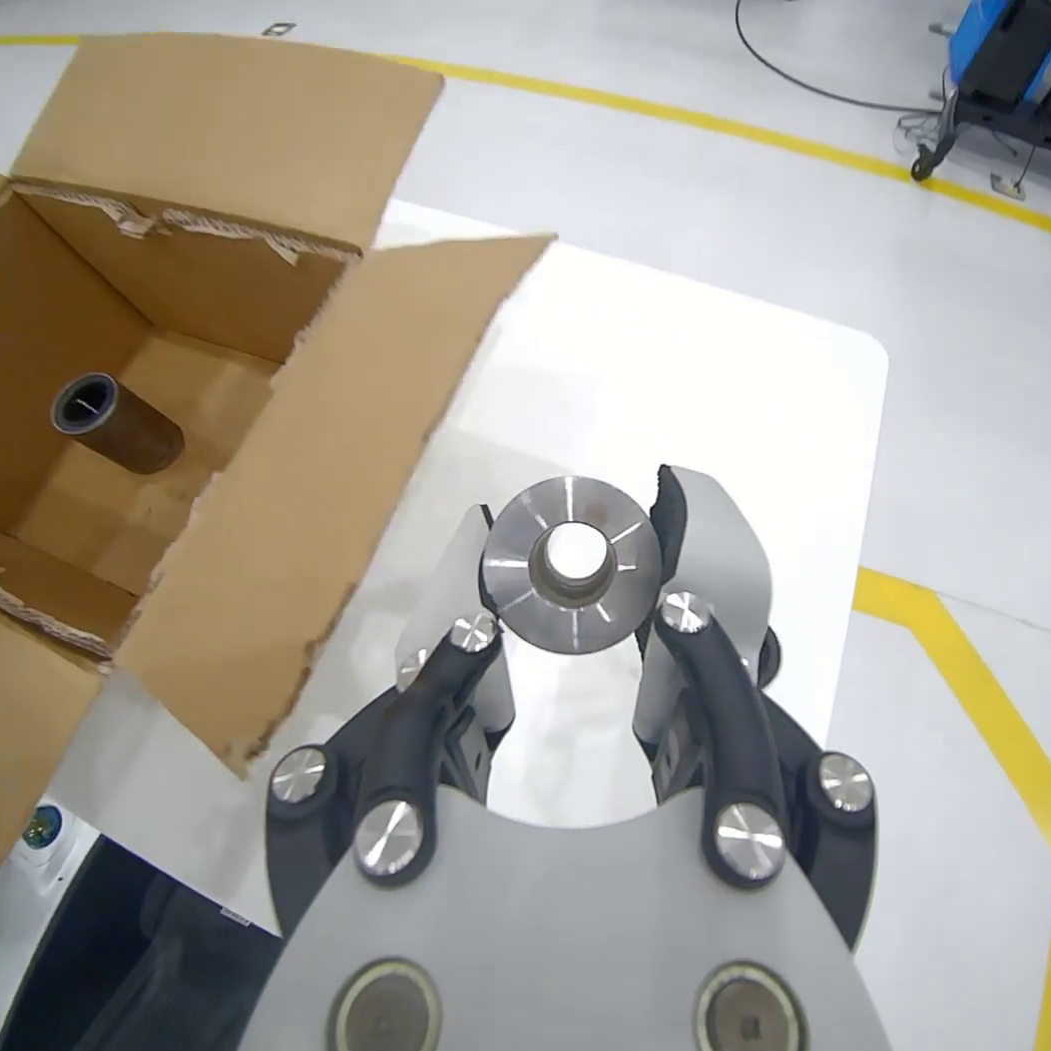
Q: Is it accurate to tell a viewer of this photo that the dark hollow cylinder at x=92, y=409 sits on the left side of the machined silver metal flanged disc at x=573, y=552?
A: yes
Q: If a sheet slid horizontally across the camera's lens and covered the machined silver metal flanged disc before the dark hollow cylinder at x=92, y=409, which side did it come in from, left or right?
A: right
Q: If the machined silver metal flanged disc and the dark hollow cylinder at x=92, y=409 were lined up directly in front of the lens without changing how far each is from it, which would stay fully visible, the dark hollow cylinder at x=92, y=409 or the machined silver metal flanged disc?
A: the machined silver metal flanged disc
